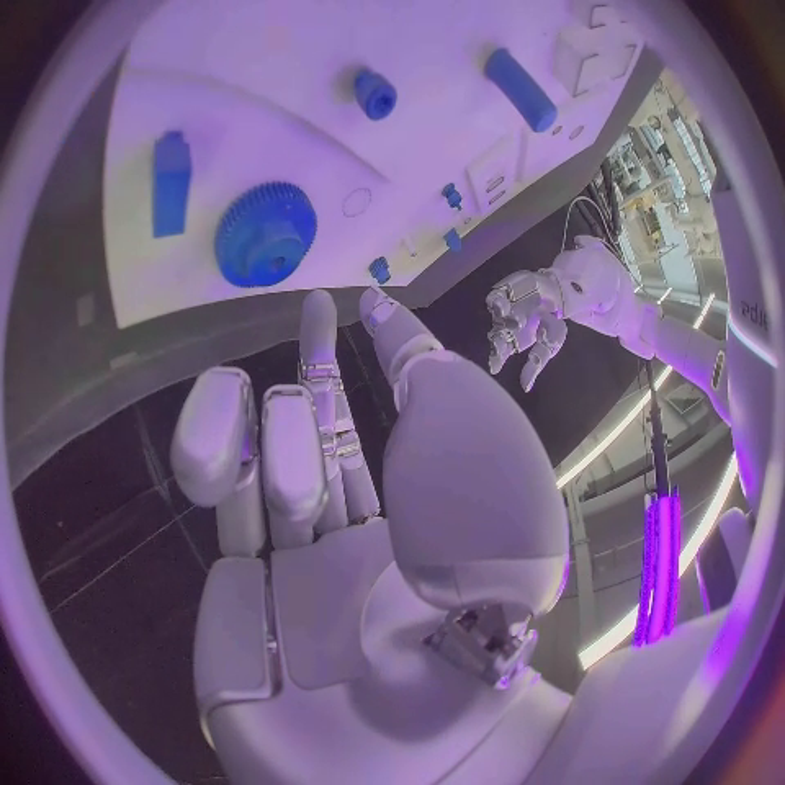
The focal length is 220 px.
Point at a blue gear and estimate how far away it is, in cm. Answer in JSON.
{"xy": [262, 234], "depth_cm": 8.9}
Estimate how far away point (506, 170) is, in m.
0.166
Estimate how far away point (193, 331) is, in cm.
13.7
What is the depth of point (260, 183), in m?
0.079
